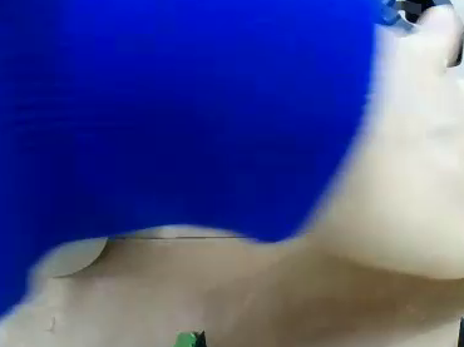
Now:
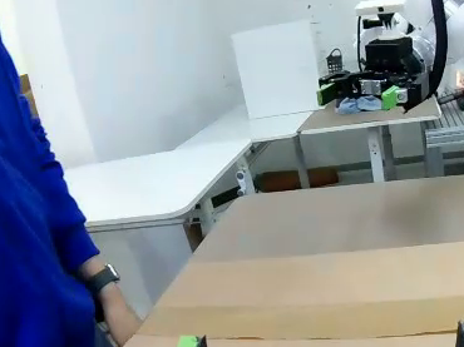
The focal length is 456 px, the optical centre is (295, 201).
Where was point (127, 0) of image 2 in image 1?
out of view
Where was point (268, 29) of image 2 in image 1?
out of view
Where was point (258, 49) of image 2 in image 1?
out of view
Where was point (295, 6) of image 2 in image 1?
out of view
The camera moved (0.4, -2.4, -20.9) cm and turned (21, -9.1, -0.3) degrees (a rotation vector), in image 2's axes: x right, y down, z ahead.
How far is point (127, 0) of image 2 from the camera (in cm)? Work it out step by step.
Match in image 1: out of view, so can't triangulate
Depth by eye: about 204.2 cm
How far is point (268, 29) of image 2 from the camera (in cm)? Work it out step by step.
Match in image 1: out of view, so can't triangulate
Depth by eye: about 205.5 cm
